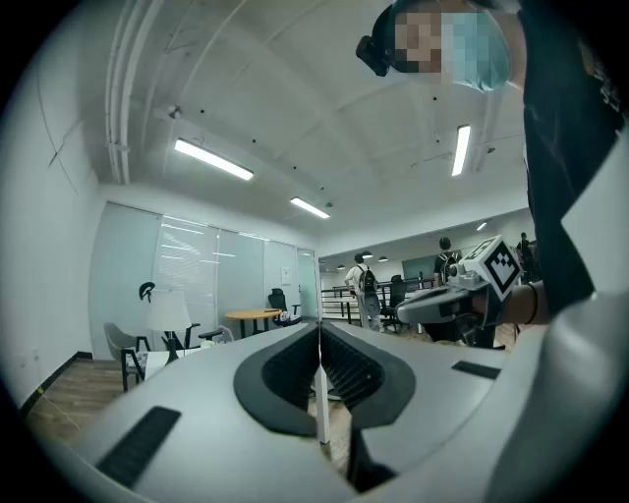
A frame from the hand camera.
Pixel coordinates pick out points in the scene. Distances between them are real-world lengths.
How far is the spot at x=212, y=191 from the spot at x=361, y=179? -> approx 357.7 cm
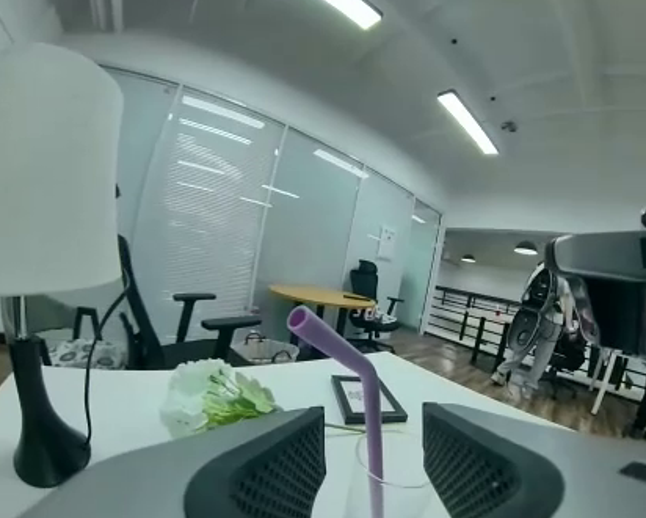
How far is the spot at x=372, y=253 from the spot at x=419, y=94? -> approx 233.3 cm
